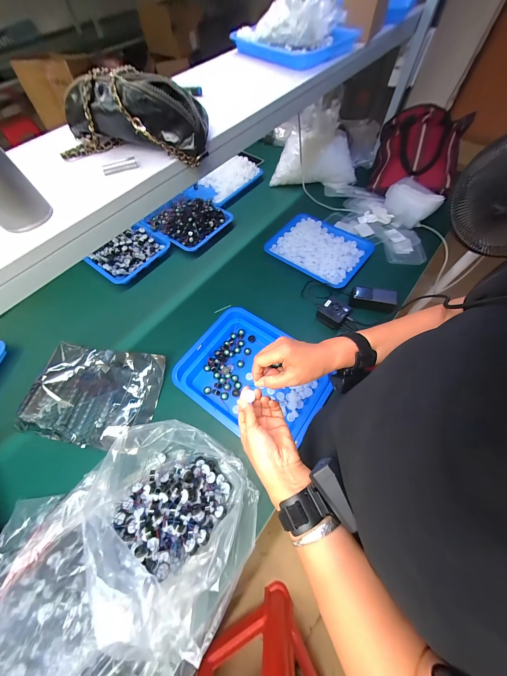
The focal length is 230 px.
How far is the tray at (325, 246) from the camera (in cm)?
82.1
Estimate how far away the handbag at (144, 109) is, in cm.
36.9
